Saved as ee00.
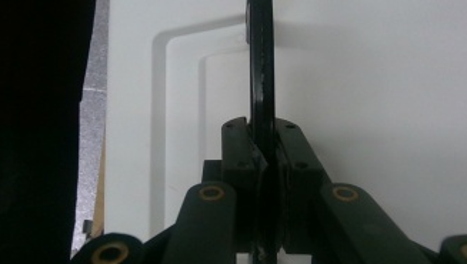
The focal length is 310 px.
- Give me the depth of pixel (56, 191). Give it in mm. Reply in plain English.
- Looks like 1058 mm.
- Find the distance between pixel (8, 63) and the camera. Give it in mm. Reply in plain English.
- It's about 866 mm away.
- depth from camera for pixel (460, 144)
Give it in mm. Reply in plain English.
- The depth is 182 mm.
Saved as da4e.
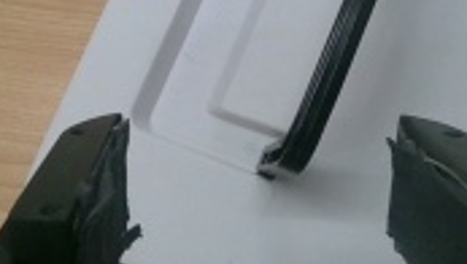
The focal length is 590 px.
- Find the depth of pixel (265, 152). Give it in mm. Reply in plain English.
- Depth: 185 mm.
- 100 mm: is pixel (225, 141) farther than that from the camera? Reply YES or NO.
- YES
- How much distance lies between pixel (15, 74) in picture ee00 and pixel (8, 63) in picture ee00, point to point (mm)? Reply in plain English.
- Around 36 mm, point to point.
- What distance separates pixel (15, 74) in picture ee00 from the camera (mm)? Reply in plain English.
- Close to 886 mm.
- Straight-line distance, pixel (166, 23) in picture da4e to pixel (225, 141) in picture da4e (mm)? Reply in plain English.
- My estimate is 52 mm.
